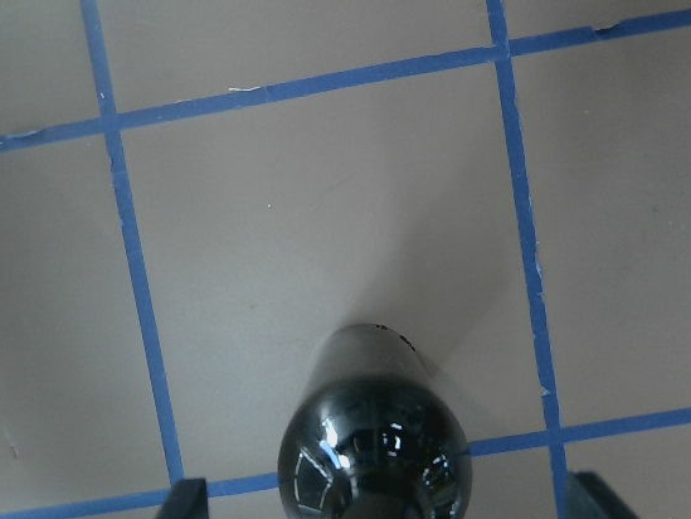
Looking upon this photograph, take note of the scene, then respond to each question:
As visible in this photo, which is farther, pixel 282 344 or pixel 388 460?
pixel 282 344

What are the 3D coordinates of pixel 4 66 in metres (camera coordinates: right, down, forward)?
(-0.211, -0.120, 0.359)

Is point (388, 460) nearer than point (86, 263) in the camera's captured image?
Yes

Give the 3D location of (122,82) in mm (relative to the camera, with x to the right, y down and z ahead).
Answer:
(-137, -108, 357)

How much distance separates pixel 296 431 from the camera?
211 millimetres

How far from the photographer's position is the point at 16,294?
368 mm

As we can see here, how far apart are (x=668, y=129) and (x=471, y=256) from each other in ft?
0.457

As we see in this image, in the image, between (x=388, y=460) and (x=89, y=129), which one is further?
(x=89, y=129)

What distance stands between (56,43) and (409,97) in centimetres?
21.9

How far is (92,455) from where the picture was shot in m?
0.373

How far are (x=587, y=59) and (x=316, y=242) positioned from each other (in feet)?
0.640

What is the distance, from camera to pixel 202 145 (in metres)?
0.358

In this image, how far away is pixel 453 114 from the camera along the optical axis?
352 millimetres

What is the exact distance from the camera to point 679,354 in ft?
1.171

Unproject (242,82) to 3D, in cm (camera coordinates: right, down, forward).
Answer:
(-6.3, -10.8, 35.5)

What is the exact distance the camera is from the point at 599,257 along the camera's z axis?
13.97 inches

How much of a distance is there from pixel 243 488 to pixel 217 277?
137 millimetres

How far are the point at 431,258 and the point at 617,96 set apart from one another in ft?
0.482

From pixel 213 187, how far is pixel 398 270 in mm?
125

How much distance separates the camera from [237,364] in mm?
366

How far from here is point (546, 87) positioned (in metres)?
0.349
